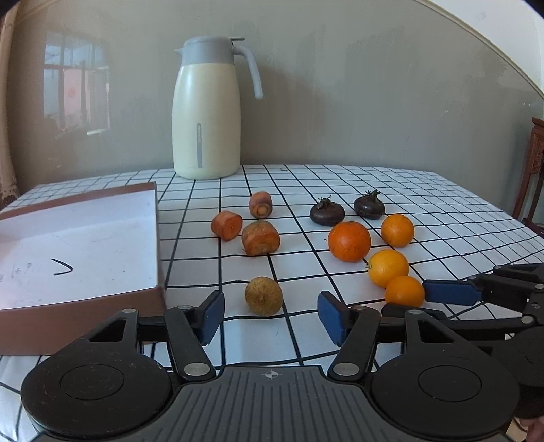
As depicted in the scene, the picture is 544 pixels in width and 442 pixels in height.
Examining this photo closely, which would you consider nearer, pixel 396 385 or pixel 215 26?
pixel 396 385

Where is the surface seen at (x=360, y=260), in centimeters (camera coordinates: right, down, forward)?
(8.6, 2.5, 23.7)

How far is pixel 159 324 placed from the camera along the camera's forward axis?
0.282ft

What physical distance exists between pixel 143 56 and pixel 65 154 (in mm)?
311

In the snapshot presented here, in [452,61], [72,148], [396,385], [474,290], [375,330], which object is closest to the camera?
[396,385]

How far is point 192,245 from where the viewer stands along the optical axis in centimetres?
25.6

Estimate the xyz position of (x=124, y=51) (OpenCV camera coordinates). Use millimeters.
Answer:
(-334, -417, 391)

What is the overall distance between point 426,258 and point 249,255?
196mm

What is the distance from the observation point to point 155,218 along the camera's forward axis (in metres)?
0.220

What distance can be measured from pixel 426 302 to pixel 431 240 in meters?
0.137

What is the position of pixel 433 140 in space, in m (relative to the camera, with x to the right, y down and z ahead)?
(0.492, -0.287, 0.621)

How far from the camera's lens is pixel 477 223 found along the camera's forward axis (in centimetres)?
34.3

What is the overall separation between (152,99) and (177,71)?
84mm

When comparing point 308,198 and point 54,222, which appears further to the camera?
point 308,198

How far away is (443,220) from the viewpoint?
346 mm

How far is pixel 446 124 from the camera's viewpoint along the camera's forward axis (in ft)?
1.977

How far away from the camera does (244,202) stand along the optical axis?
1.195ft

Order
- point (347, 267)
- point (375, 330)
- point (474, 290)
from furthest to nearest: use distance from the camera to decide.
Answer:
1. point (347, 267)
2. point (474, 290)
3. point (375, 330)

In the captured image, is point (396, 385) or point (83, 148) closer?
point (396, 385)

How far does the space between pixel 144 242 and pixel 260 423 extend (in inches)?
9.78

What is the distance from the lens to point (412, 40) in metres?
0.468

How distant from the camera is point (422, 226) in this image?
320 millimetres

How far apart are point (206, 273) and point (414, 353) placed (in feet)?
0.608
